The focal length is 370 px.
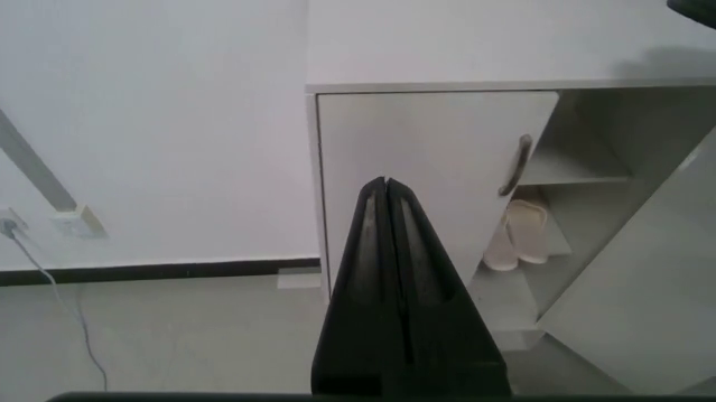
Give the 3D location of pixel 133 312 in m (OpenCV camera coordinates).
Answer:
(-0.614, 0.307, 1.000)

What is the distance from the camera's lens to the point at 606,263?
2.133 ft

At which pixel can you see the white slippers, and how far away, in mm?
(517, 237), 763 mm

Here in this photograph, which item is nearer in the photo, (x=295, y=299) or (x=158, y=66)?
(x=158, y=66)

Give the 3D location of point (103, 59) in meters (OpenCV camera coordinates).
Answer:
(-0.415, -0.230, 0.600)

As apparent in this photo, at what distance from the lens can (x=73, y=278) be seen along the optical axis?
102.8 cm

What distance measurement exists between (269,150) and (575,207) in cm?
62.8

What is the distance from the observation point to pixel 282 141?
741 mm

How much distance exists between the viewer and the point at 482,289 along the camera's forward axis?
36.90 inches

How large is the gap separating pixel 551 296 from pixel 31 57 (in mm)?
1079

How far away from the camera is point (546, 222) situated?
789 millimetres

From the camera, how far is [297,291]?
1.059 meters

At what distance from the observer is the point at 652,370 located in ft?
2.330

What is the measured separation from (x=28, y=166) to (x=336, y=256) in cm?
66.6

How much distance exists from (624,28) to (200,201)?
2.710 ft

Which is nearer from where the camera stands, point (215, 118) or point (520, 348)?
point (215, 118)

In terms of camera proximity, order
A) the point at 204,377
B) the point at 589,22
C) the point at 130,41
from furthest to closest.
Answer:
the point at 204,377
the point at 130,41
the point at 589,22

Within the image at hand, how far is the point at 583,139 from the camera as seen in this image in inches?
26.03
